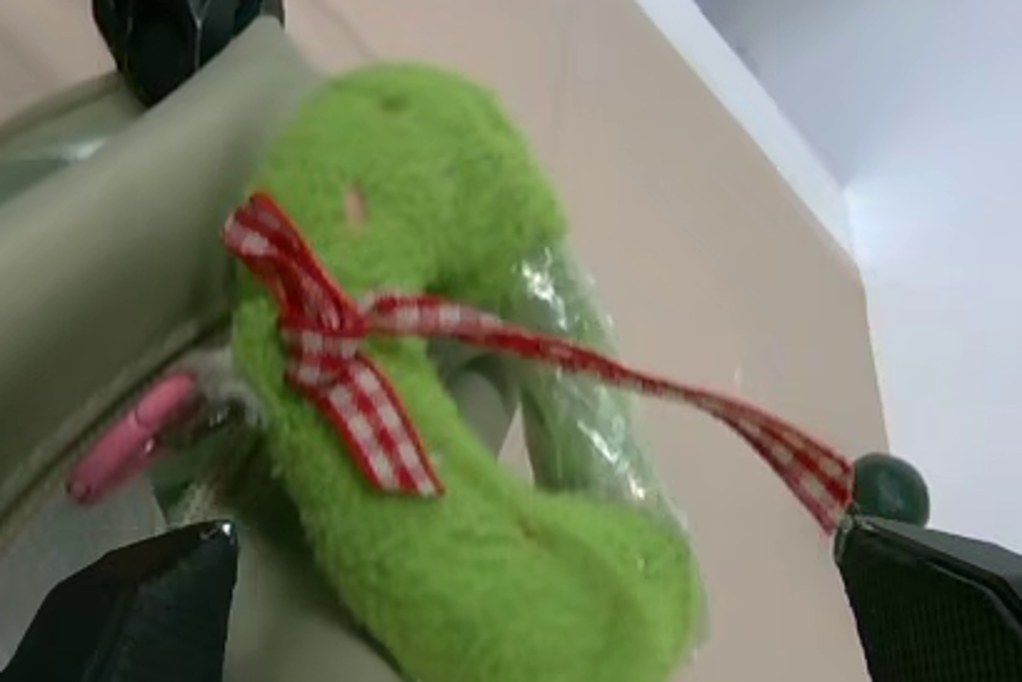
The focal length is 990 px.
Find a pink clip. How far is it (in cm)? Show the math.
Position in the image: (126, 448)
Edges: (75, 500), (193, 381)
Size in pixels = √((193 - 75)² + (500 - 381)²) = 168 px
Real size ≈ 1.9 cm
Distance from the camera = focal length × real size / size in pixels = 990 × 1.9 / 168 = 11.2 cm
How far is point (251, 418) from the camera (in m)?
0.115
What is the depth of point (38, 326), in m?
0.093
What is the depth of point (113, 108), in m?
0.152
